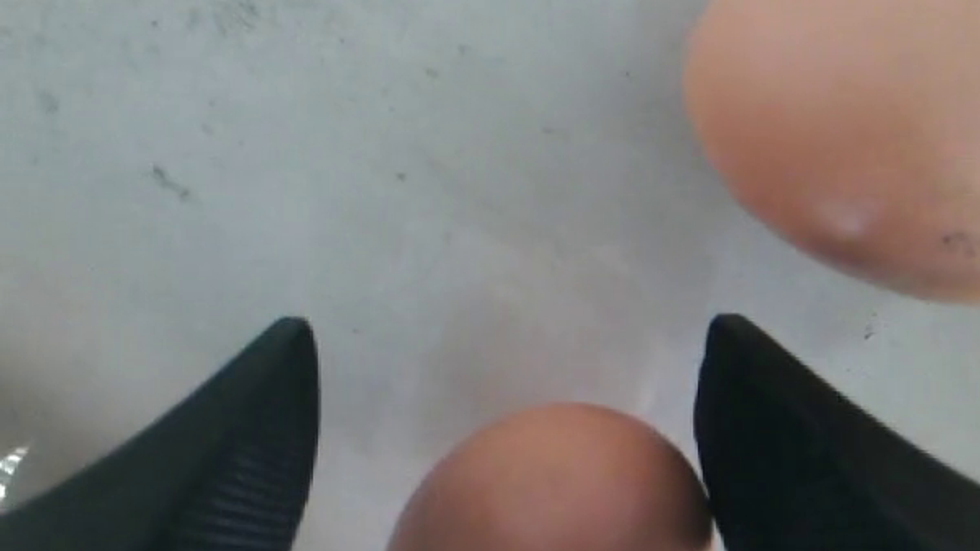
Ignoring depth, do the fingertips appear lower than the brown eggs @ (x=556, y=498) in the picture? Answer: No.
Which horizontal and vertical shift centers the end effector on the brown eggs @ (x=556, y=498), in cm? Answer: That's 0.5 centimetres right and 0.1 centimetres down.
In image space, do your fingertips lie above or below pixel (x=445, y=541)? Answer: The fingertips appear above pixel (x=445, y=541) in the frame.
